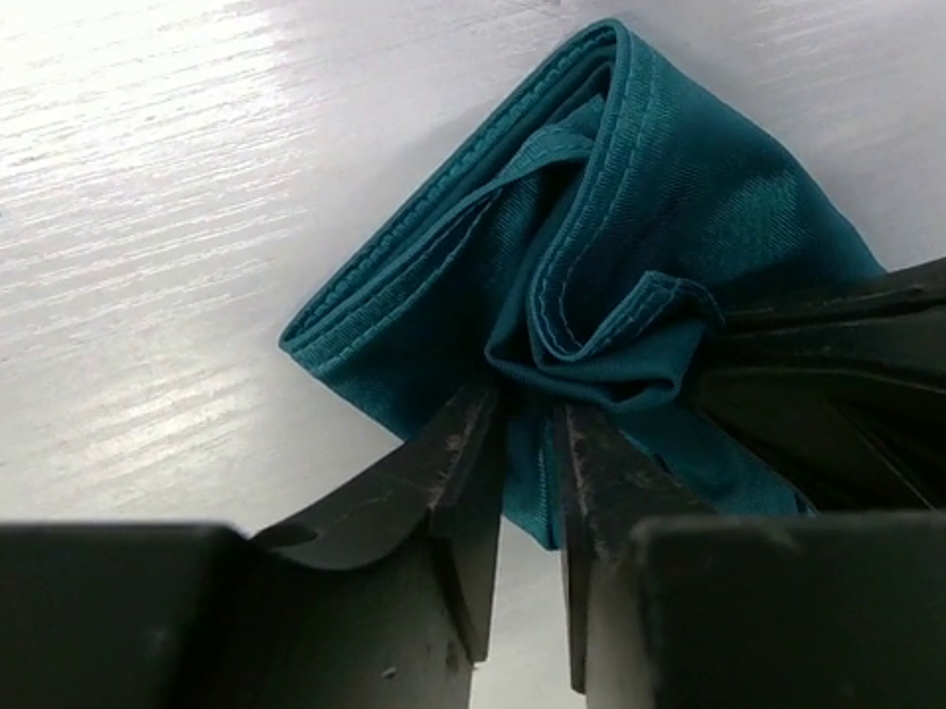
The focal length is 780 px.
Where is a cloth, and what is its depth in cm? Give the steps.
Location: (617, 208)
Edge pixels: (507, 471), (763, 134)
Size in pixels = sqrt((763 - 507)^2 + (471 - 134)^2) = 423 px
True size ≈ 7.6 cm
Distance from the camera = focal length * true size / size in pixels = 780 * 7.6 / 423 = 14.0 cm
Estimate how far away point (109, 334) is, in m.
0.134
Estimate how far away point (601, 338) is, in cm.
12.8
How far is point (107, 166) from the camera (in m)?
0.125
